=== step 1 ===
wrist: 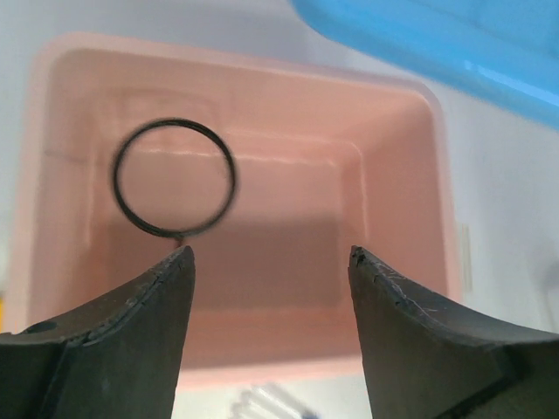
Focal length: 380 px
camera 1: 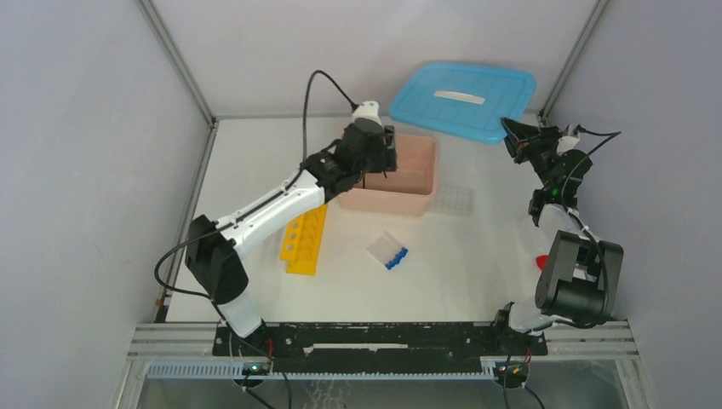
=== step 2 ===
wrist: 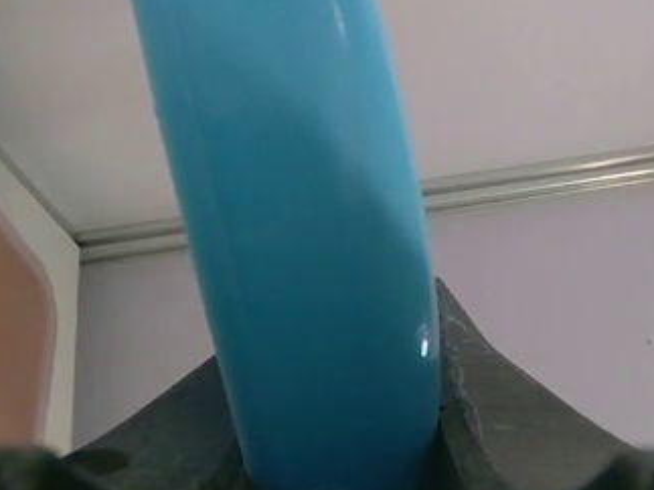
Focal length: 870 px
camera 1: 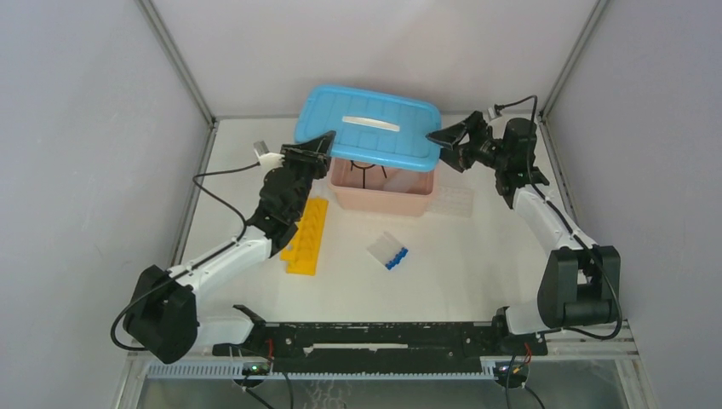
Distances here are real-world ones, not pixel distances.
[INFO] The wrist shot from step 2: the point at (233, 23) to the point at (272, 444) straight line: 3.9 centimetres
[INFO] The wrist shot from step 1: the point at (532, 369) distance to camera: 4.8 centimetres
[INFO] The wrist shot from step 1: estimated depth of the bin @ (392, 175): 34.0 centimetres
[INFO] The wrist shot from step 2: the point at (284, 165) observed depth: 7.6 centimetres
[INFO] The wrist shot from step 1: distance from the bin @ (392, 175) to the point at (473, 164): 20.6 centimetres
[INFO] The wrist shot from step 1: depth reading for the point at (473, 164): 48.2 centimetres
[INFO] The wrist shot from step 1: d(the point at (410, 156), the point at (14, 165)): 34.9 centimetres
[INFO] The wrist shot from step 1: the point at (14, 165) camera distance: 33.2 centimetres
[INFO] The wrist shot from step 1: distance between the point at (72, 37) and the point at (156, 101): 7.3 centimetres
